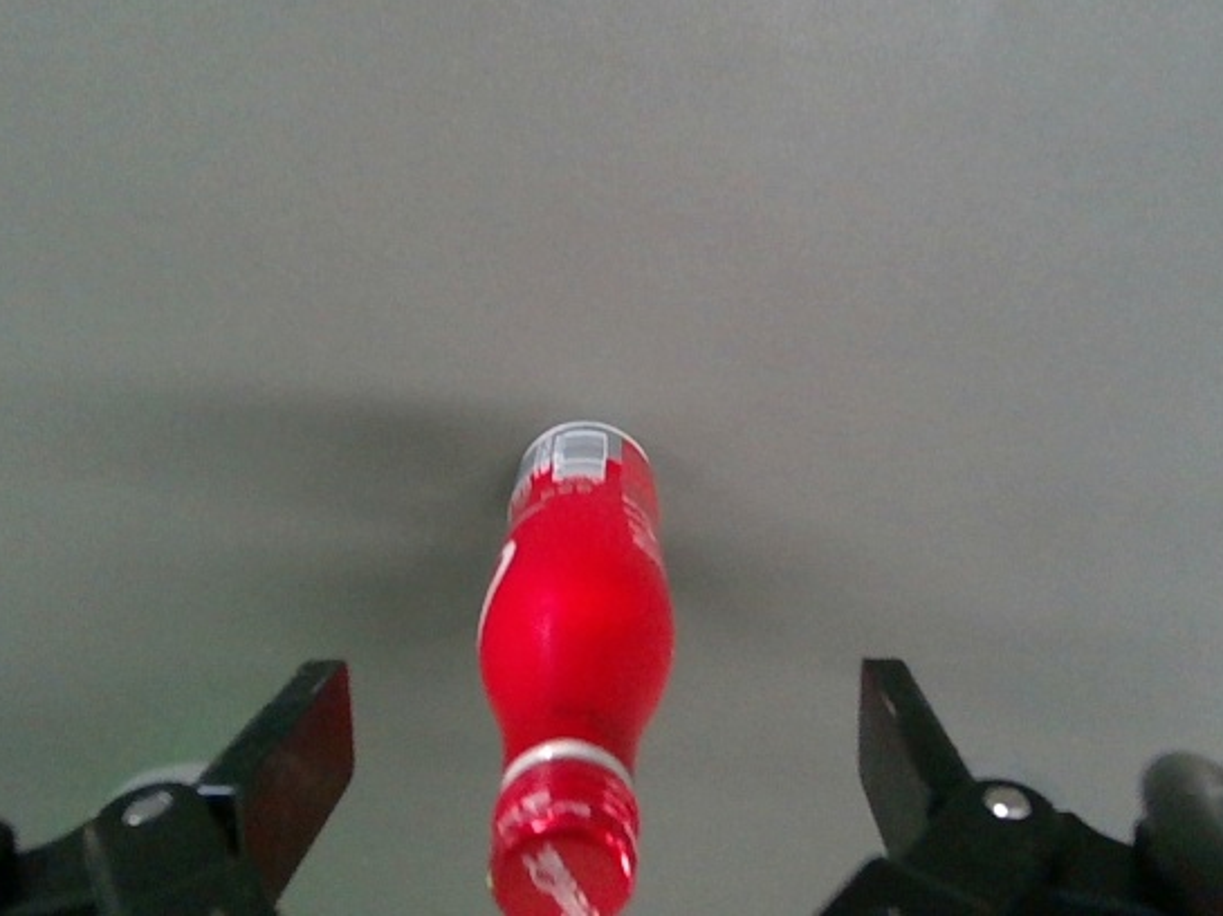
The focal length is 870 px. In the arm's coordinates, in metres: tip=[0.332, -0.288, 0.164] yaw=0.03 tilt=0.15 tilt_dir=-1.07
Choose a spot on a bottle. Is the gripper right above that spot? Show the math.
Bottle: pixel (577, 618)
Spot straight below the gripper: (593, 403)
Gap right in the picture ≈ -0.004 m
Gap up in the picture ≈ -0.012 m
Picture right, in the arm's axes = (cos(yaw), sin(yaw)) = (cos(0.03), sin(0.03)) = (1.000, 0.030)
Picture up, in the arm's axes = (-sin(yaw), cos(yaw)) = (-0.030, 1.000)
Move = gap right × picture right + gap up × picture up = -0.004 × (1.000, 0.030) + (-0.012) × (-0.030, 1.000) = (-0.004, -0.012) m
Goal = tip + move = (0.332, -0.288) + (-0.004, -0.012) = (0.328, -0.300) m
Distance to move = √((-0.004)² + (-0.012)²) = 0.013 m
Lined up (within 0.02 m)? 0.013 < 0.02, so yes
